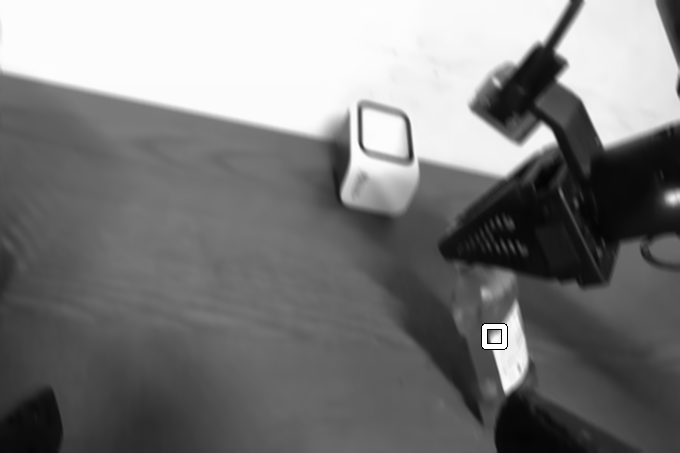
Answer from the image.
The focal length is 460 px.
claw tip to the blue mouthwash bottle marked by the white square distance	29 cm
